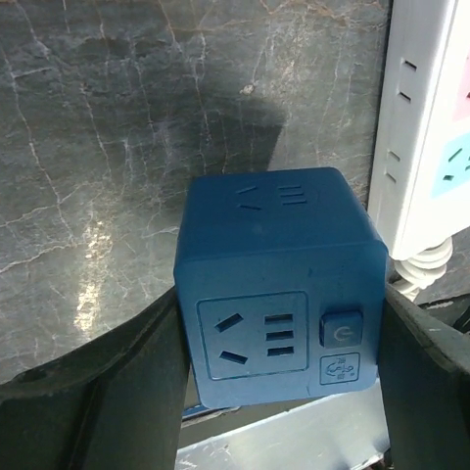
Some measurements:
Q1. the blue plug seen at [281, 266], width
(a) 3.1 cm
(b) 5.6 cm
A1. (b) 5.6 cm

